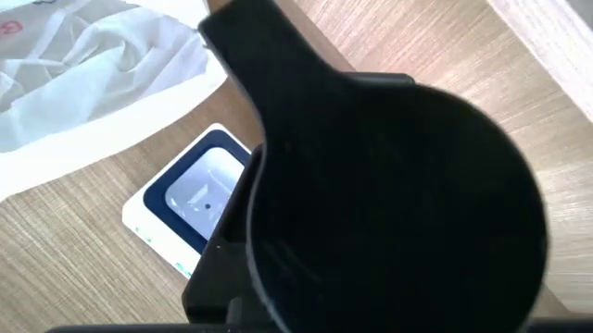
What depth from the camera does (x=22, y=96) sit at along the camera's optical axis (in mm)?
276

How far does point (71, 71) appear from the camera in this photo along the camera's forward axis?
0.978 ft

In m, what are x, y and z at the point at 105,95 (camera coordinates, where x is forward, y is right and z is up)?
(0.306, -0.193, 0.071)

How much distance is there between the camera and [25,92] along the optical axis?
0.913 ft

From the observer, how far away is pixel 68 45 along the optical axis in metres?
0.31

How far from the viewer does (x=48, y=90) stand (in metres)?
0.28

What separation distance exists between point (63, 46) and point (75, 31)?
0.02 metres

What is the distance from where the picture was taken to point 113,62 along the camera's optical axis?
0.32 metres

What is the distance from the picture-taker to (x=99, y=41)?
0.32 m

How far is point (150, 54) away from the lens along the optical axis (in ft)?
1.09

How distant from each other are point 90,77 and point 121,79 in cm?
2.8

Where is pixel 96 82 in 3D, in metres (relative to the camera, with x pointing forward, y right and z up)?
(0.305, -0.201, 0.084)

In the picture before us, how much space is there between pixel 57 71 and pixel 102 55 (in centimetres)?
4.4

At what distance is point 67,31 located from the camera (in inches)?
12.33

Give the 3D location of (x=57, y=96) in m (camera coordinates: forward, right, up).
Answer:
(0.287, -0.227, 0.066)
